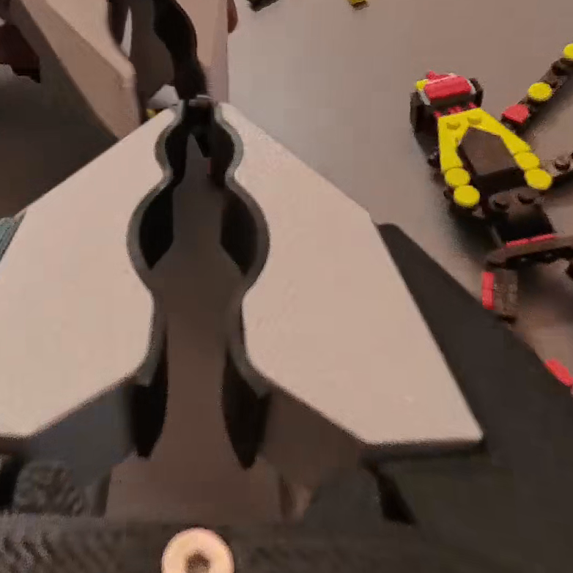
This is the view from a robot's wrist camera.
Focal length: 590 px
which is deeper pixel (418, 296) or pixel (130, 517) Pixel (130, 517) sits farther back.
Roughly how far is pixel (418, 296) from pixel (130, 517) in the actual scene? ~14.5 cm
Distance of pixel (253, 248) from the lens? I'd estimate 10.3 cm.
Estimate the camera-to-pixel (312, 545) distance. I'd estimate 5.8 cm.
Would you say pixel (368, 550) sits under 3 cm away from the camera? No.
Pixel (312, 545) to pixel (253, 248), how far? 5.4 cm or so.
